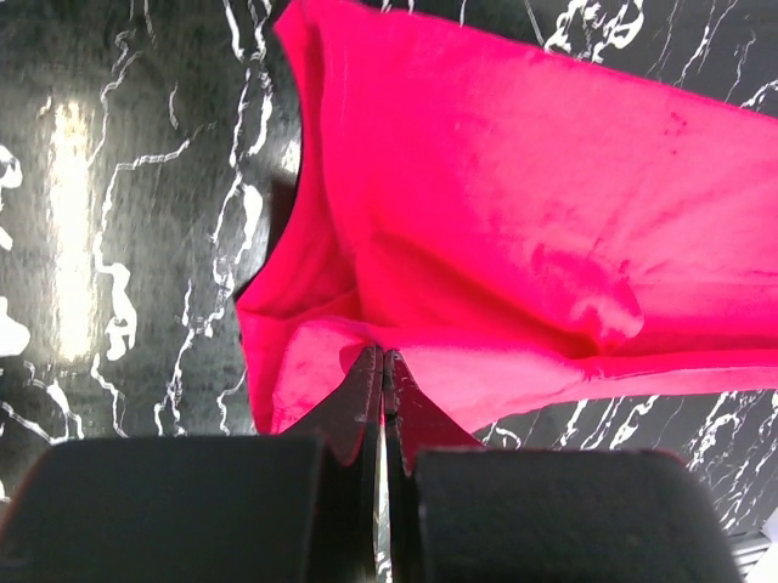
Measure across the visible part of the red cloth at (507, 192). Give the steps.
Real size ~ 23.2 cm
Edge pixels: (507, 41), (507, 413)
Size in pixels = 413 - 41 = 372 px
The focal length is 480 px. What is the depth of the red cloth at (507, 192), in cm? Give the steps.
Distance = focal length * real size / size in pixels = 480 * 23.2 / 372 = 29.9 cm
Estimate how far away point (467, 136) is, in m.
0.25
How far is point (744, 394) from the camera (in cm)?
48.6
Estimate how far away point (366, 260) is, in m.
0.26
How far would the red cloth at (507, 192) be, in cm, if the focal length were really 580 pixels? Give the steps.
Distance = focal length * real size / size in pixels = 580 * 23.2 / 372 = 36.2 cm
